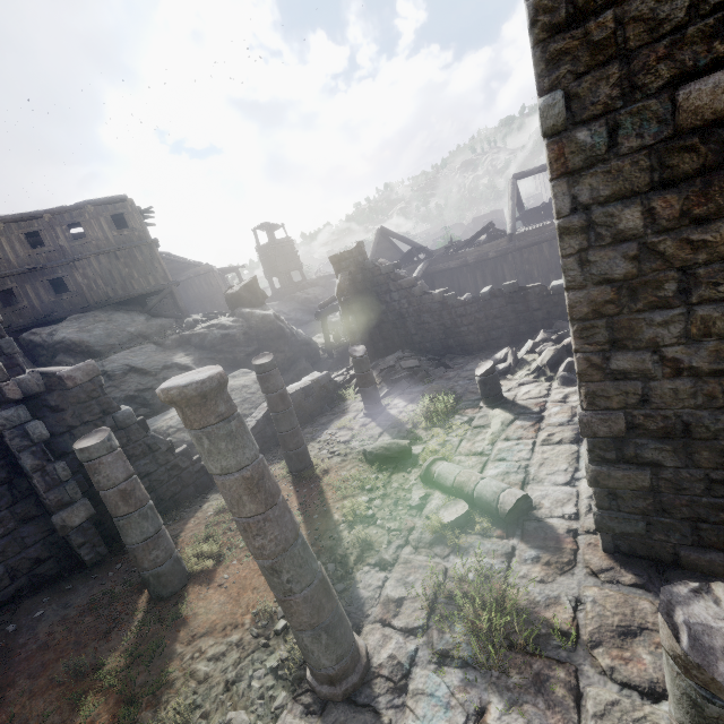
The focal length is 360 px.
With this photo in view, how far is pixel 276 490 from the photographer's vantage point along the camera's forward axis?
12.1 feet

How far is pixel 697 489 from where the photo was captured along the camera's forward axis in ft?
12.8

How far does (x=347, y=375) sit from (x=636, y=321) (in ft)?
39.9

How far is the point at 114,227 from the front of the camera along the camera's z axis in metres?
22.5

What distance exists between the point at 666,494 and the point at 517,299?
408 inches

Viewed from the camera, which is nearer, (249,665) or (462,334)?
(249,665)

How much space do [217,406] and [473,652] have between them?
3.99 metres

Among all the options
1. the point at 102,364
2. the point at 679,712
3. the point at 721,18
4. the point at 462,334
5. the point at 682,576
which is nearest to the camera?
the point at 679,712

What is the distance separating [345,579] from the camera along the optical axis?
5.67m

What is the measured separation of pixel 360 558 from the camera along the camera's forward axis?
19.7 feet

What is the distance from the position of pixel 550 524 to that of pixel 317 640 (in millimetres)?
3752

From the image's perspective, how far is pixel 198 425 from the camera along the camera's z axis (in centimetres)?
322

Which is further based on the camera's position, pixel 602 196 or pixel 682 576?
pixel 682 576

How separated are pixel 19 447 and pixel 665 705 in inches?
371

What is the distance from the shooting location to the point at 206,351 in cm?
1942

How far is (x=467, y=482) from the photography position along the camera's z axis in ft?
21.0

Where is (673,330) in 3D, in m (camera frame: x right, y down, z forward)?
(2.96, -0.30, 3.44)

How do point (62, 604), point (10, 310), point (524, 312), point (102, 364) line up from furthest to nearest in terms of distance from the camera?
point (10, 310), point (102, 364), point (524, 312), point (62, 604)

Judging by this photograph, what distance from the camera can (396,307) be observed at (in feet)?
52.5

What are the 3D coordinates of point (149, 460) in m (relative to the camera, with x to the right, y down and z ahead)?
(-4.97, 2.32, 8.48)

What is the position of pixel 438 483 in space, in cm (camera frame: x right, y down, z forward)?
(150, 238, 709)

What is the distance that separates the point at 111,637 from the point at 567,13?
9.11 m

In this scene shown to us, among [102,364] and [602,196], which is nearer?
[602,196]
